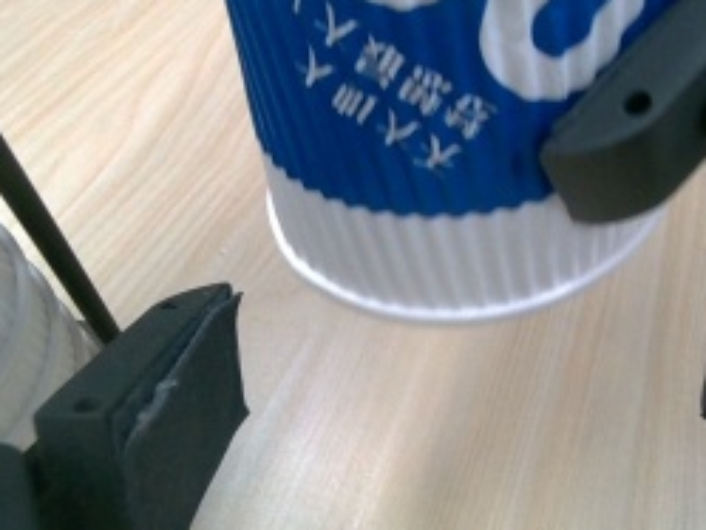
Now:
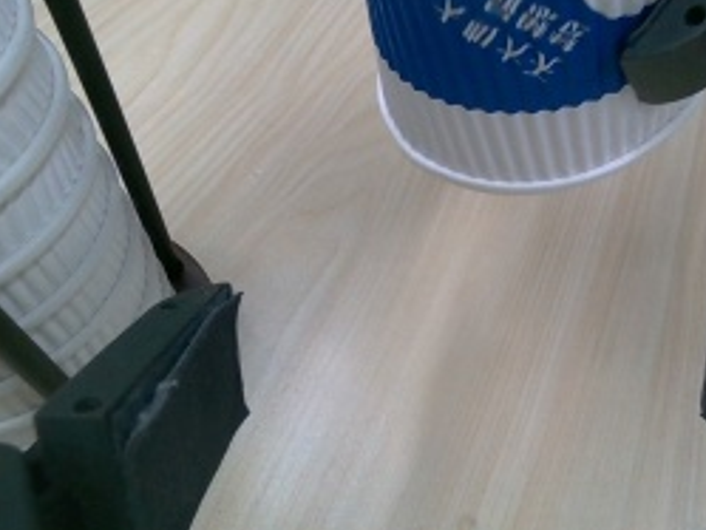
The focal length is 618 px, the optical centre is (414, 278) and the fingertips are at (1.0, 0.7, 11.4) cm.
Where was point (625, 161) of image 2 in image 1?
[563, 292]
